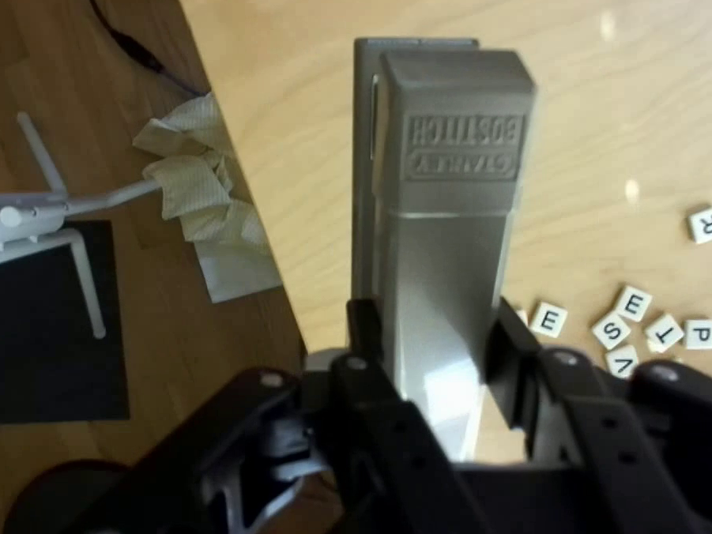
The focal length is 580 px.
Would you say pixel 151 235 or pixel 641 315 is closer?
pixel 641 315

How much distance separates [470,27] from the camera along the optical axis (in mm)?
349

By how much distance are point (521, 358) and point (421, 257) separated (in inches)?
1.28

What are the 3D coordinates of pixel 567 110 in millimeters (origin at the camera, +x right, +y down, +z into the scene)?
(128, -95, 360)

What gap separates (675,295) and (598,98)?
0.135m

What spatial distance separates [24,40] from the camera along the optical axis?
1.026m

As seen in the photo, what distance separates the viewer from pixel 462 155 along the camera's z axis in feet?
0.412

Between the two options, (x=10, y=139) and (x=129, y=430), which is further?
(x=129, y=430)

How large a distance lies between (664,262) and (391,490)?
1.162ft

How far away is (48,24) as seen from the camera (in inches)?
40.36

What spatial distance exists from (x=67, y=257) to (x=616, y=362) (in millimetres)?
993

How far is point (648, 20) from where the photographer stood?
0.355 m

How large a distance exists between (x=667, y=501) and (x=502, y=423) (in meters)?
0.318

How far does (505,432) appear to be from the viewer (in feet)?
1.266

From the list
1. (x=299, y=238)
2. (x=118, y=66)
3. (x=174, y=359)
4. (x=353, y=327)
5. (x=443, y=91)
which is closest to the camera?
(x=443, y=91)

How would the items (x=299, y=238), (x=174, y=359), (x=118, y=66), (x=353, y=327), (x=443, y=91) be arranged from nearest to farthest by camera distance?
(x=443, y=91)
(x=353, y=327)
(x=299, y=238)
(x=118, y=66)
(x=174, y=359)

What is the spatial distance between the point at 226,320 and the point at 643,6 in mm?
928

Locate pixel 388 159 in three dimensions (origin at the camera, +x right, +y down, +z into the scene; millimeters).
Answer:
(7, -23, 126)

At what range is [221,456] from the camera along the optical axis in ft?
0.313

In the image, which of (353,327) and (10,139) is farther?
(10,139)

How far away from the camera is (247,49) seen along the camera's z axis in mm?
340

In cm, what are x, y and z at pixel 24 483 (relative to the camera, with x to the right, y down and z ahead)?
(-68.7, 44.7, 116.3)

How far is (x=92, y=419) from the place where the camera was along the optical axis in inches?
44.96
